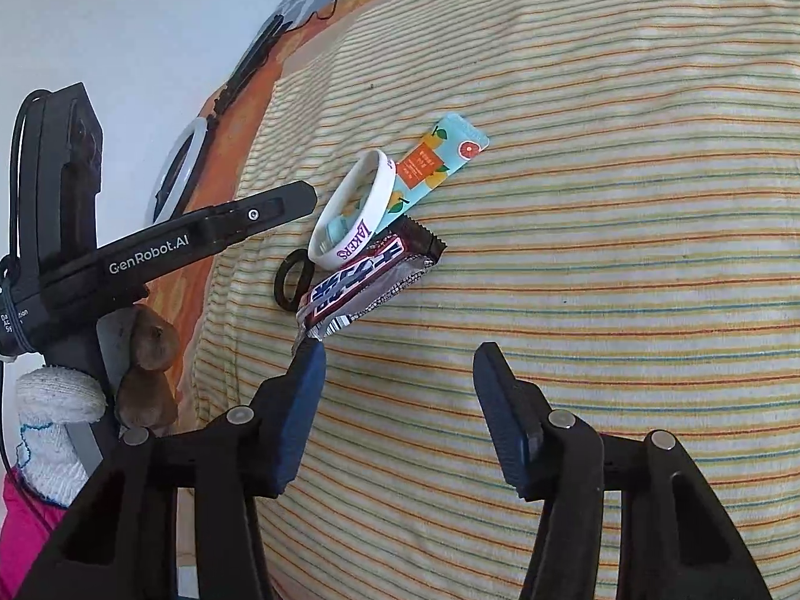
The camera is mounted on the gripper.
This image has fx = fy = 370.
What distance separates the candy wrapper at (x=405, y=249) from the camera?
17.4 centimeters.
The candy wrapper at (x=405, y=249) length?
8.2 centimeters.
